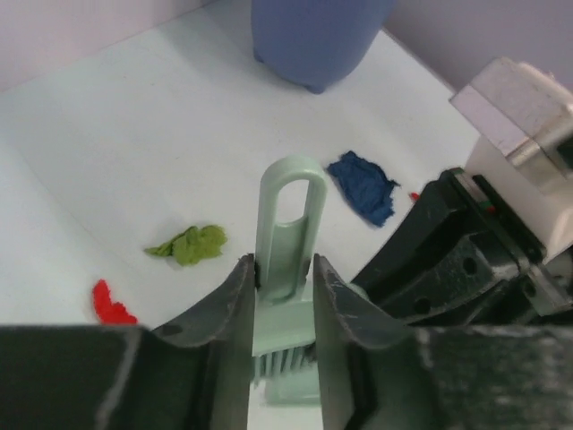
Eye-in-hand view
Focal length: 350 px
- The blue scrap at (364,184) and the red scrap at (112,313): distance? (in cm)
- 39.7 cm
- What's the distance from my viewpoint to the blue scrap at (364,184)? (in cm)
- Around 55.7 cm.
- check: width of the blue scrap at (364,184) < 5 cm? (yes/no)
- No
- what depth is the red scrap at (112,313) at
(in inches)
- I'd estimate 16.2 in.
